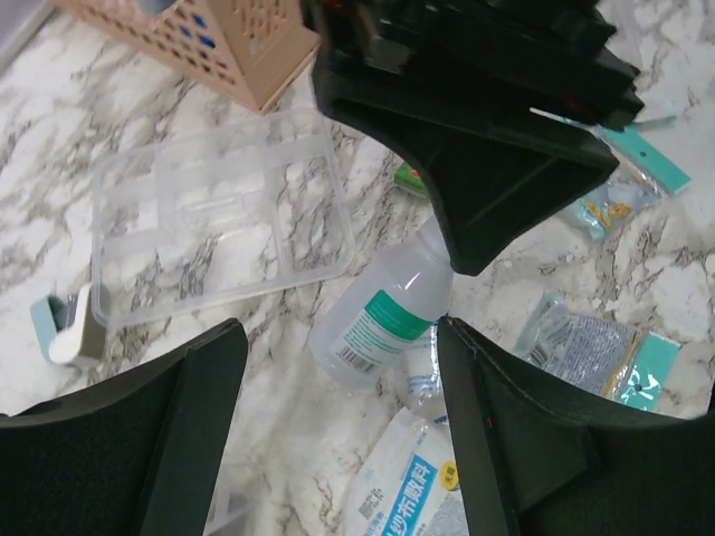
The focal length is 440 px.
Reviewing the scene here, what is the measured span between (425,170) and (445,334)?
0.171ft

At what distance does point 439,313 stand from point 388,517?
0.14 metres

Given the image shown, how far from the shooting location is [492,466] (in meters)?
0.09

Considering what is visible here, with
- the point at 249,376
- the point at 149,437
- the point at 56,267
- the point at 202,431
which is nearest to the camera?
the point at 149,437

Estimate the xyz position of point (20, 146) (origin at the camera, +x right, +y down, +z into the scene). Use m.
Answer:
(-0.333, -0.124, 0.424)

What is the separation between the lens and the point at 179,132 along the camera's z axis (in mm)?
407

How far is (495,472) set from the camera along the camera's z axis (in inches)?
3.51

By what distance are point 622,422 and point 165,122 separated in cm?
44.9

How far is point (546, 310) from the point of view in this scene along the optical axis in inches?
11.88

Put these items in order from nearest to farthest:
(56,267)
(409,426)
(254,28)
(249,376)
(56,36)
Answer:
(409,426) → (249,376) → (254,28) → (56,267) → (56,36)

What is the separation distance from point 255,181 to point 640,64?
35.2 centimetres

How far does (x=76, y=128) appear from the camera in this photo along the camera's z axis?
1.389 ft

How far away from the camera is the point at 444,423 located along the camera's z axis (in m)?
0.28

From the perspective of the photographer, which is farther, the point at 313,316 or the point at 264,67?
the point at 264,67

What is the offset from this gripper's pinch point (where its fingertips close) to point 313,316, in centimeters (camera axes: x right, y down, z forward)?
(-2.9, 1.4, 18.3)

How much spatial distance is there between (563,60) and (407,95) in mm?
42

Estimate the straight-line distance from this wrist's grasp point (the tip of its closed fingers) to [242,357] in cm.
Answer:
3.4

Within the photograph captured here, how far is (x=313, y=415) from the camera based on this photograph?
0.31 m

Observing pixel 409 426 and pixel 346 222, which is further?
pixel 346 222

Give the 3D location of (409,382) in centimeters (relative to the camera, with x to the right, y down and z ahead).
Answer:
(3.1, 7.0, 28.3)

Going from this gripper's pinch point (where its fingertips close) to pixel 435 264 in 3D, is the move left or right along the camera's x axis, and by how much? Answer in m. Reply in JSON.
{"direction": "right", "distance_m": 0.041}

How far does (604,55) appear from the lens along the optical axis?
121mm

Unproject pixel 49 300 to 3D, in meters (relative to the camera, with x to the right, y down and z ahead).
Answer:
(-0.244, 0.021, 0.340)

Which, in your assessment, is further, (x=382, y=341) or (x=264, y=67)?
(x=264, y=67)

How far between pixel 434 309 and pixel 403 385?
4.74 inches

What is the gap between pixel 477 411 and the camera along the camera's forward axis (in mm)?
101

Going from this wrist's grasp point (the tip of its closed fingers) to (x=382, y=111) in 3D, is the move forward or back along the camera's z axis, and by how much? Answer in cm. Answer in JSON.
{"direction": "back", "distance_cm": 2.9}
